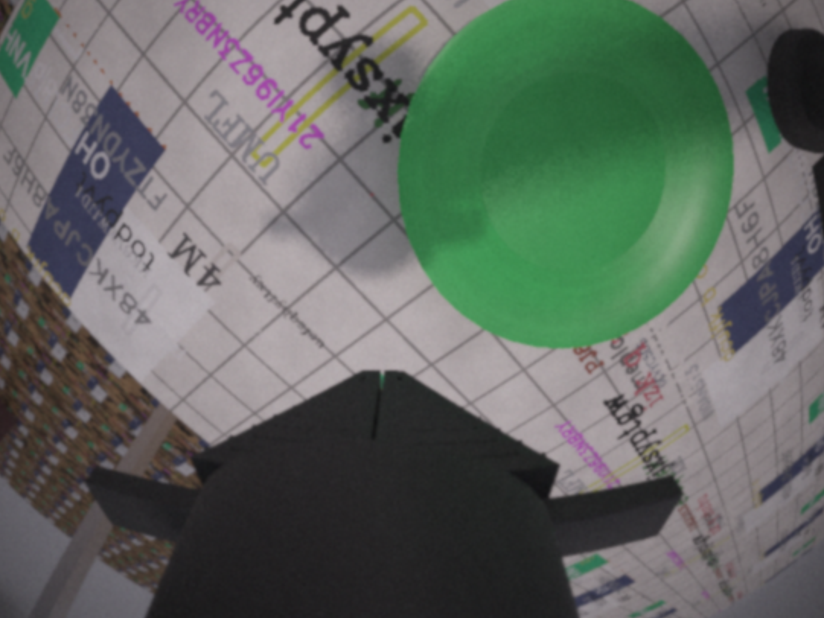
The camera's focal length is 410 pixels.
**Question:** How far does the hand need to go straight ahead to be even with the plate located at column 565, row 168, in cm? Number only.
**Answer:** 13

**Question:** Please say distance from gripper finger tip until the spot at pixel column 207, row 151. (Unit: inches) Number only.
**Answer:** 7

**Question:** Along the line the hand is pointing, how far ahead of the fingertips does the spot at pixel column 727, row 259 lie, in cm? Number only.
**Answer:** 13

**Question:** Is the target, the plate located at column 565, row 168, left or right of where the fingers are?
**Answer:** right

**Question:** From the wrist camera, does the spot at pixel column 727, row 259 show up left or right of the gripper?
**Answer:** right

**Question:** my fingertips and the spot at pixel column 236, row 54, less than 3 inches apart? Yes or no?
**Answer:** no

